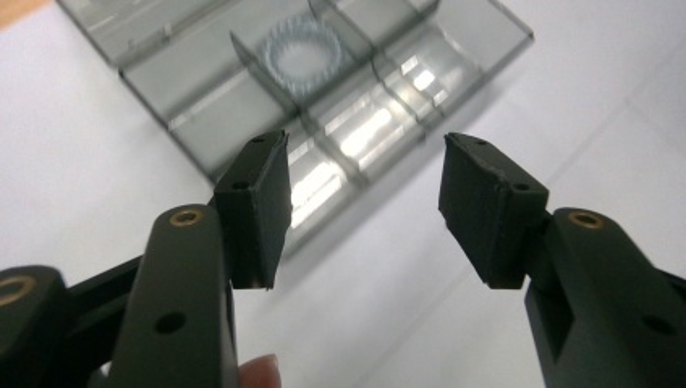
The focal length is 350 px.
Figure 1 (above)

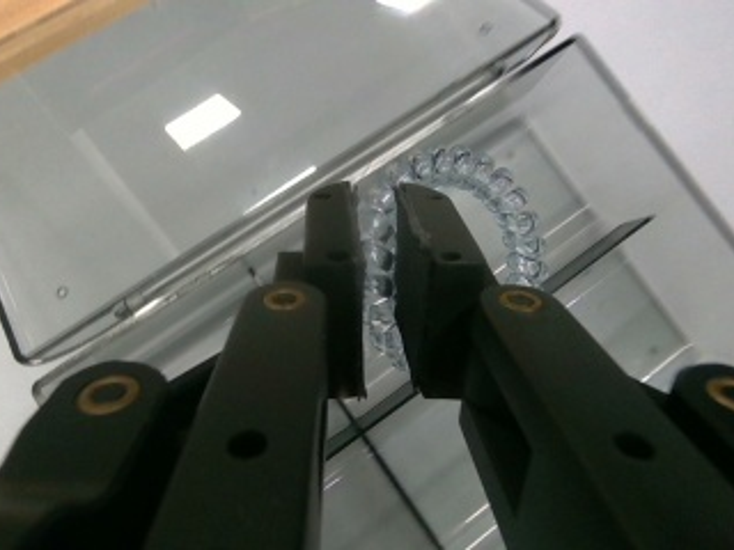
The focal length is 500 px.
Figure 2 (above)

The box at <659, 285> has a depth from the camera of 19.2 centimeters.
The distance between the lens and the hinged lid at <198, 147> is 17.6 centimeters.
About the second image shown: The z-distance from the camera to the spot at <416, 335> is 9.3 centimeters.
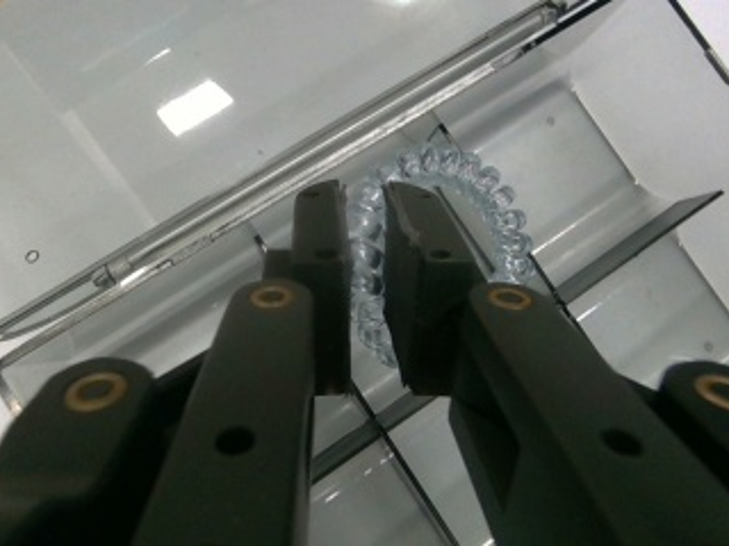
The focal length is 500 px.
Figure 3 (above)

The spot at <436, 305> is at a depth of 8.7 centimeters.
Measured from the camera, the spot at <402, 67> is 16.4 centimeters away.
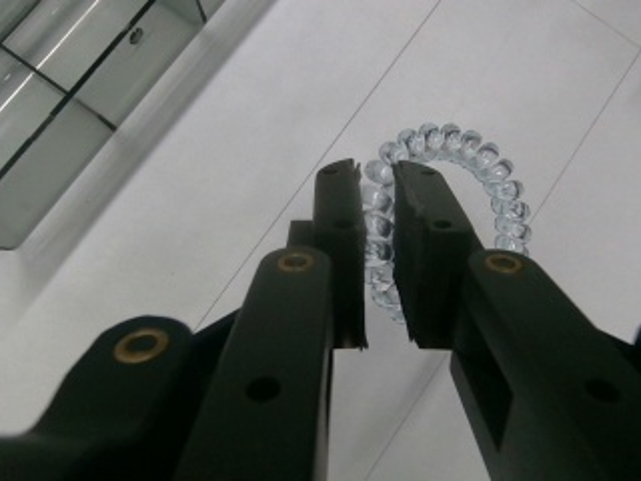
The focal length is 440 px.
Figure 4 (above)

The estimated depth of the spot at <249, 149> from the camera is 19.0 centimeters.
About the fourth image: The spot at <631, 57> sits 20.0 centimeters from the camera.
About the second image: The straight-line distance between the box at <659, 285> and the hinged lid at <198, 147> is 17.8 centimeters.
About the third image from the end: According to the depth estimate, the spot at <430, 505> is 16.9 centimeters from the camera.
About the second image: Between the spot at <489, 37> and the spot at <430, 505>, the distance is 17.7 centimeters.
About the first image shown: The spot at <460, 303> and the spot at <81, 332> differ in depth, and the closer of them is the spot at <81, 332>.
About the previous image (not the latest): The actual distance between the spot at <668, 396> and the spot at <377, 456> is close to 9.7 centimeters.
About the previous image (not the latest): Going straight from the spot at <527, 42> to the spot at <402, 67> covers 4.9 centimeters.
